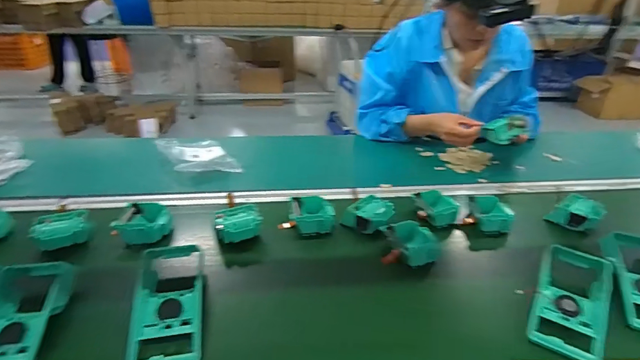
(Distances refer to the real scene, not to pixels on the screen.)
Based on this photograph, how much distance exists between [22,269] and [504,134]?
93.4 centimetres

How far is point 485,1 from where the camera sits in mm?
835

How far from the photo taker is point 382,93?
110.2 centimetres

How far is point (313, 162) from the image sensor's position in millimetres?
1031

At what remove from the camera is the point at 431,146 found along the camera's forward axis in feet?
3.457

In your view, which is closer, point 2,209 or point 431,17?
point 2,209

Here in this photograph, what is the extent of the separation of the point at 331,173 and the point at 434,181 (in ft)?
0.819

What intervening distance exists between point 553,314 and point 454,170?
458 millimetres

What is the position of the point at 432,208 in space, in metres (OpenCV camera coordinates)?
(0.222, 0.056, 0.766)

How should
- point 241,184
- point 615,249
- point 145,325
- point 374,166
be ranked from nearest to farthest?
point 145,325 → point 615,249 → point 241,184 → point 374,166

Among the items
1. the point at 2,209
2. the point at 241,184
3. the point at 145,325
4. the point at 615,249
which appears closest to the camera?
the point at 145,325

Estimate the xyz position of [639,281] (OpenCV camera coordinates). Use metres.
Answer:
(0.486, 0.155, 0.593)

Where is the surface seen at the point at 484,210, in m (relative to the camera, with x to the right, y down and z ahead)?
(0.317, 0.059, 0.751)

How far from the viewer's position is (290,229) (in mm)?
718

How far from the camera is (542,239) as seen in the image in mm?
795

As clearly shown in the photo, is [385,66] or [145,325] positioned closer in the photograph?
[145,325]

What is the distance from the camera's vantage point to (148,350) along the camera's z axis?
1.587 ft

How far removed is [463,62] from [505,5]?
26.8 cm

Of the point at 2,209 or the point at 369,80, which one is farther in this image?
the point at 369,80

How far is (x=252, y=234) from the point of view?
671 millimetres

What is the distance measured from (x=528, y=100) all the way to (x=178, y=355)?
1.140 meters

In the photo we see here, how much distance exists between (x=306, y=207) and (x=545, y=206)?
1.660ft

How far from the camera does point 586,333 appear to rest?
50.8 cm
